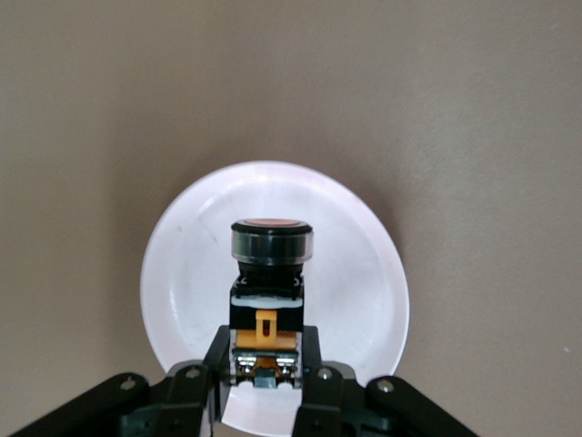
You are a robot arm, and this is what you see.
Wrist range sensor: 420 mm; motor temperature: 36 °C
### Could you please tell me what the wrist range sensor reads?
It reads 420 mm.

### In this picture, how far from the camera is point (x=476, y=235)?
about 21.8 cm

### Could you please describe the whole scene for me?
A dark gripper holds a push-button switch with a black and silver round top and a yellow-orange part on its body. Behind it, a round white plate rests on a plain beige surface.

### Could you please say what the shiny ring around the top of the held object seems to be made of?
It seems to be made of metal.

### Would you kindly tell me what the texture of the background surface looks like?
It looks mostly smooth and plain, with no bold pattern.

